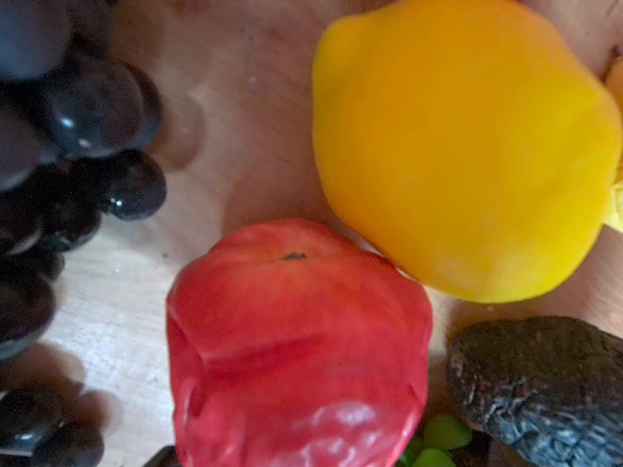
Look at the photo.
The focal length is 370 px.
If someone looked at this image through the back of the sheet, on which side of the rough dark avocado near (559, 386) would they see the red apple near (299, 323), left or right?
Right.
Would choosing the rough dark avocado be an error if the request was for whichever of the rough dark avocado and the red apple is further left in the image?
Yes.
